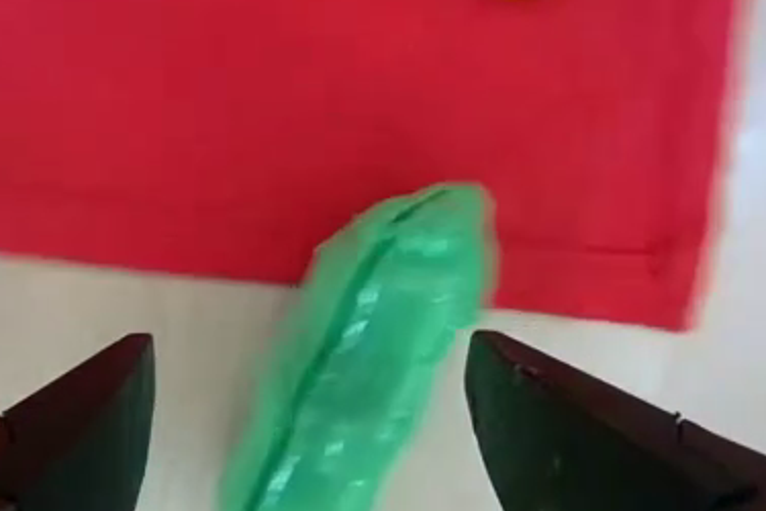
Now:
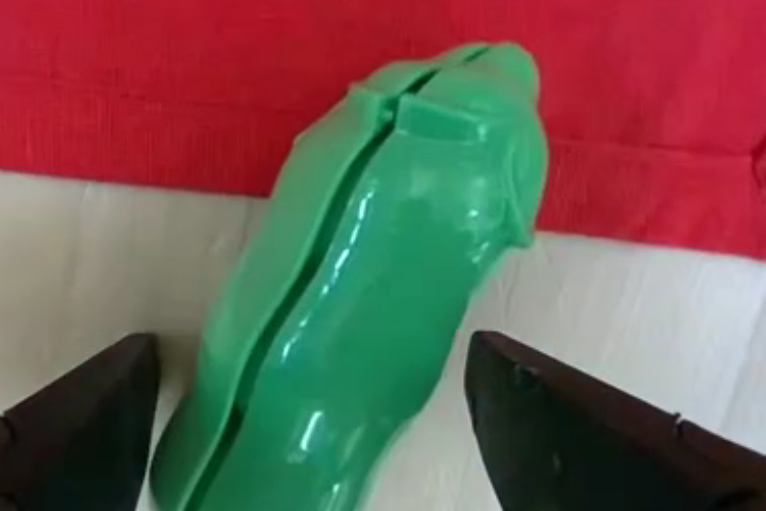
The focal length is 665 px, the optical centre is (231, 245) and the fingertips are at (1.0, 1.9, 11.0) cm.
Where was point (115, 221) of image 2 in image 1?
[190, 304]
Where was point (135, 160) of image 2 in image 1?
[205, 261]
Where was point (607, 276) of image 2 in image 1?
[545, 341]
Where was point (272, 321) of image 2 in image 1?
[308, 374]
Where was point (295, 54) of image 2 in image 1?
[314, 192]
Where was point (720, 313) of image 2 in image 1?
[633, 368]
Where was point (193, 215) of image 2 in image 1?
[246, 299]
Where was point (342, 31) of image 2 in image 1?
[346, 177]
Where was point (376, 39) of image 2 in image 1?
[371, 183]
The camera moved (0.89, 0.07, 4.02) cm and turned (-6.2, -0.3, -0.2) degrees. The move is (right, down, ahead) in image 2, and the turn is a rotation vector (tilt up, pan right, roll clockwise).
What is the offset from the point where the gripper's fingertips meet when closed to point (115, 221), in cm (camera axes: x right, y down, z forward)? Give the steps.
Match in image 1: (190, 304)
Lens distortion: small
Corrected for the turn = (190, 304) rotated by (6.2, 0.3, 0.2) degrees = (194, 232)
Parallax in x = 194 - 115 = 79 px
Pixels from centre = 194 - 231 = -37 px
Depth = (focal length · move right - pixels from centre · move ahead) / parallax = (665 · 0.89 - (-37) · 4.02) / 79 = (591.85 - (-148.74)) / 79 = 740.59 / 79 = 9.4 cm
Right of the camera = (x - centre x) · depth / focal length = (115 - 231) · 9.4 / 665 = -1.6 cm
Down from the camera = (y - centre y) · depth / focal length = (221 - 245) · 9.4 / 665 = -0.3 cm
From the fingertips = (right, down, depth) - fingertips = (-1.6, -0.3, 9.4) - (1.0, 1.9, 11.0) = (-2.6, -2.2, -1.6) cm
Would closing now pinch that exact spot? no
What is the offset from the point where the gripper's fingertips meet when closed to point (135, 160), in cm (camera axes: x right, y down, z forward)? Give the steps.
Match in image 1: (205, 261)
Lens distortion: small
Corrected for the turn = (205, 261) rotated by (6.2, 0.3, 0.2) degrees = (208, 189)
Parallax in x = 208 - 135 = 73 px
Pixels from centre = 208 - 231 = -23 px
Depth = (focal length · move right - pixels from centre · move ahead) / parallax = (665 · 0.89 - (-23) · 4.02) / 73 = (591.85 - (-92.46)) / 73 = 684.31 / 73 = 9.4 cm
Right of the camera = (x - centre x) · depth / focal length = (135 - 231) · 9.4 / 665 = -1.4 cm
Down from the camera = (y - centre y) · depth / focal length = (160 - 245) · 9.4 / 665 = -1.2 cm
From the fingertips = (right, down, depth) - fingertips = (-1.4, -1.2, 9.4) - (1.0, 1.9, 11.0) = (-2.4, -3.1, -1.6) cm
Would closing now pinch that exact spot? no
